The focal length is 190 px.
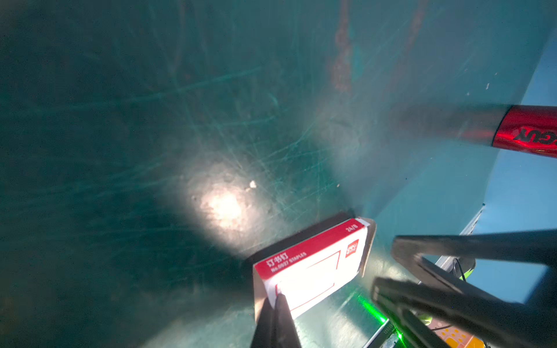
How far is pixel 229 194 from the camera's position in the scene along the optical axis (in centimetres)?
6.6

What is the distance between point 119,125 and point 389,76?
4.05 inches

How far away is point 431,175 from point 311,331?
15.1 centimetres

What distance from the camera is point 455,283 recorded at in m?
0.116

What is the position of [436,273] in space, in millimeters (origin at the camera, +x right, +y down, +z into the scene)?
(103, 48, 124)

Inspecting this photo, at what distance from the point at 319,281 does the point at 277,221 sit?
4.3cm

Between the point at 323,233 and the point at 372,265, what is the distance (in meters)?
0.094

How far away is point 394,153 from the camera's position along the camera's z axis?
11.5cm

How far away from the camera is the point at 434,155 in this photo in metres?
0.149

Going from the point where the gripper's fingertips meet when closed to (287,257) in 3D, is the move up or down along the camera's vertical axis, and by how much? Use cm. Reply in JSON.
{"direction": "up", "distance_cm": 2.3}

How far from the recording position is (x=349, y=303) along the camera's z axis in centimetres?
16.9

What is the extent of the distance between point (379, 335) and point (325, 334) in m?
0.173

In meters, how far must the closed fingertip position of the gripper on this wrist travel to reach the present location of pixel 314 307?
0.053

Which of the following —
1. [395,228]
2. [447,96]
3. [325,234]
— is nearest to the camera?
[325,234]

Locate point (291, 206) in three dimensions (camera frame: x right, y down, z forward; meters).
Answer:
(0.008, 0.006, 0.085)

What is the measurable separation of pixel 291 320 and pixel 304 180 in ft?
0.172

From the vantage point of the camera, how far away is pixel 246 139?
62mm

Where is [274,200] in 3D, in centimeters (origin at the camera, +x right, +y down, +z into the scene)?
(0.0, 0.3, 7.8)

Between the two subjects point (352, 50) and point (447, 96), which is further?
point (447, 96)

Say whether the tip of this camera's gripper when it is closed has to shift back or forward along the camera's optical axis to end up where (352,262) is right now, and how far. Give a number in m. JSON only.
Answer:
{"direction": "forward", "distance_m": 0.022}

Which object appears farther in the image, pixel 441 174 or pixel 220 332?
pixel 441 174

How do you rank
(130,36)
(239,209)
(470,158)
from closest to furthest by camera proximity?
(130,36), (239,209), (470,158)

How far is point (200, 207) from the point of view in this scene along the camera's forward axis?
0.062m

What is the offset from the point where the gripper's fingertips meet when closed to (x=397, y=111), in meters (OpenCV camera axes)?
(0.065, -0.090, 0.007)

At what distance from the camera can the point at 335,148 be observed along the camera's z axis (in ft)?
0.284

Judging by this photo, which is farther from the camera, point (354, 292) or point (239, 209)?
point (354, 292)

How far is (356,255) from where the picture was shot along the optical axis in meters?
0.115
